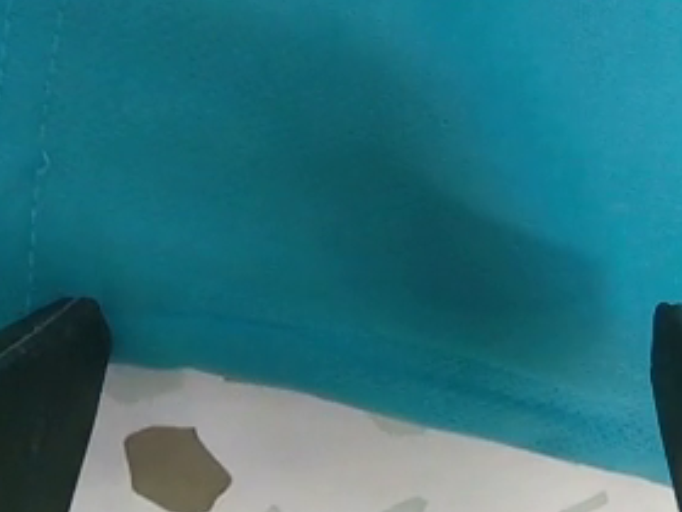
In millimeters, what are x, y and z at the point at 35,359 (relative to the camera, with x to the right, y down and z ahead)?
(-38, 13, 126)

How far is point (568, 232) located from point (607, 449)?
0.161ft

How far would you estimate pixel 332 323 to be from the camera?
0.553ft

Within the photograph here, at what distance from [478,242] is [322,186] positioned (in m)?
0.03

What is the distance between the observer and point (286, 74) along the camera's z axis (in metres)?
0.15

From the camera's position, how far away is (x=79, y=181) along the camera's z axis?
15.3 cm

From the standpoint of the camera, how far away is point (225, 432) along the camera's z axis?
6.89 inches

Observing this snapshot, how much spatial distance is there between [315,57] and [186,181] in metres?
0.03

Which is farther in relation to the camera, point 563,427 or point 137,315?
point 563,427

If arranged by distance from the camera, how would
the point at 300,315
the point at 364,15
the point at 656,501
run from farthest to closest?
the point at 656,501 → the point at 300,315 → the point at 364,15

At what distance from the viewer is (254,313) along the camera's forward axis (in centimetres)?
16.6

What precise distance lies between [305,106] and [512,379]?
0.07m

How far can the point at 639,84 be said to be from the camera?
15.6cm

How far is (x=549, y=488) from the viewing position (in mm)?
191

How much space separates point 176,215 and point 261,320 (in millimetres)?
24

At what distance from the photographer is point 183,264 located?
161 millimetres

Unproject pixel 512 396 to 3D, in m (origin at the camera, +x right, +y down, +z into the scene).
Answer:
(0.033, 0.026, 0.180)

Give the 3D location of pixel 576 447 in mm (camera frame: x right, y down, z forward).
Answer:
(46, 37, 187)

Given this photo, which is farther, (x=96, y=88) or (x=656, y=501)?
(x=656, y=501)

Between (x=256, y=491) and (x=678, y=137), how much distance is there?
100 mm

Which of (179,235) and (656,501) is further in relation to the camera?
(656,501)

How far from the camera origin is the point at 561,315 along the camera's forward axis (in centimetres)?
17.3

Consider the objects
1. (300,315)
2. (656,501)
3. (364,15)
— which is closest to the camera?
(364,15)
